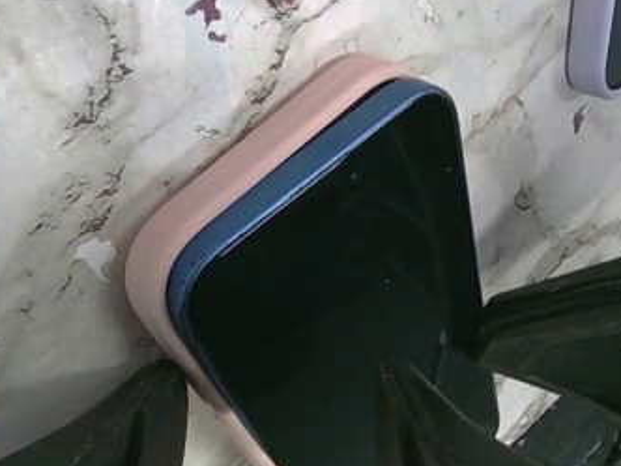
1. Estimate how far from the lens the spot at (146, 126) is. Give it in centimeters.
~12.8 cm
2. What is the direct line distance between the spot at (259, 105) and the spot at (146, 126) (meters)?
~0.025 m
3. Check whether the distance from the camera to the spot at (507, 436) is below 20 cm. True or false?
False
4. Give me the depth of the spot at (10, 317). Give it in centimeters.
~12.2 cm
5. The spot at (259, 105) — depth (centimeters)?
~14.4 cm
